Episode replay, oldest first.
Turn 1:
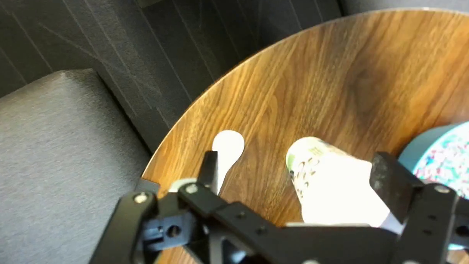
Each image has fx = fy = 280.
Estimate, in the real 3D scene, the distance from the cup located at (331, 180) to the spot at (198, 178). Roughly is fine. 17 cm
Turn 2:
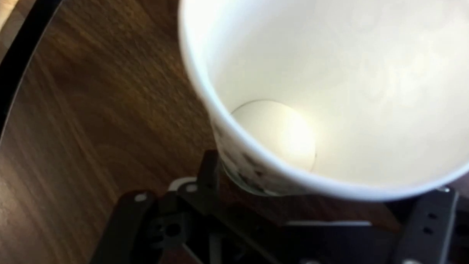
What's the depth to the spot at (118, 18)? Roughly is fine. 20 cm
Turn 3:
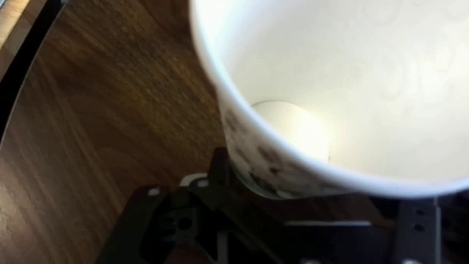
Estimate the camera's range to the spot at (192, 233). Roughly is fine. 12 cm
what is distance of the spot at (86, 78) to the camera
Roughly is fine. 18 cm
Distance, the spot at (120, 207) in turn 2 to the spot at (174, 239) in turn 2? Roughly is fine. 3 cm
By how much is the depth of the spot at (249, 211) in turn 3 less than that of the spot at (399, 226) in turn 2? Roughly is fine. 8 cm
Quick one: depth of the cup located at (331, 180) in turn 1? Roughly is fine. 25 cm
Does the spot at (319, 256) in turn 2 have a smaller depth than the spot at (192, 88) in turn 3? yes
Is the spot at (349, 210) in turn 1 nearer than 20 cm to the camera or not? no
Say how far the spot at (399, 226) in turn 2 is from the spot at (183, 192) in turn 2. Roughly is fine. 14 cm
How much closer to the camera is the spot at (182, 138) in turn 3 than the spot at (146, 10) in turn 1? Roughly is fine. 110 cm
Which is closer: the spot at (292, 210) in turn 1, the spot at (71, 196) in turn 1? the spot at (292, 210) in turn 1
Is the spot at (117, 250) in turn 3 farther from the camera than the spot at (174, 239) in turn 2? no
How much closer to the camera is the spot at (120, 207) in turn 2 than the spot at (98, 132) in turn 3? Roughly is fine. 7 cm
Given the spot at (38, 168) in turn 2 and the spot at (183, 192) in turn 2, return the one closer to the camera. the spot at (183, 192) in turn 2
